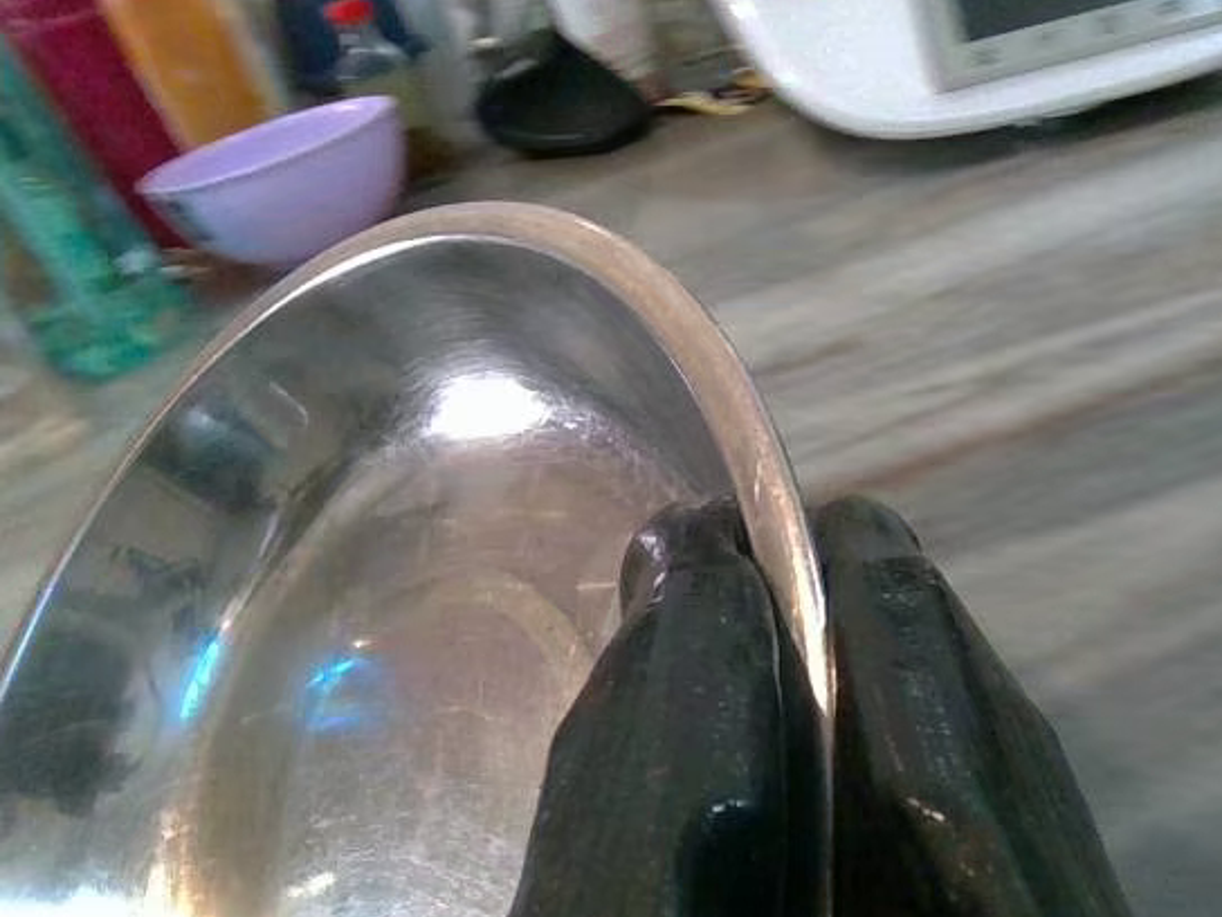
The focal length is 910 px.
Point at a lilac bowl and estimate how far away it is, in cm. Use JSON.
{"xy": [266, 196], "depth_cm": 45.9}
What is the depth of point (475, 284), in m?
0.134
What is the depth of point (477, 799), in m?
0.132
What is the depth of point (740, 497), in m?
0.084
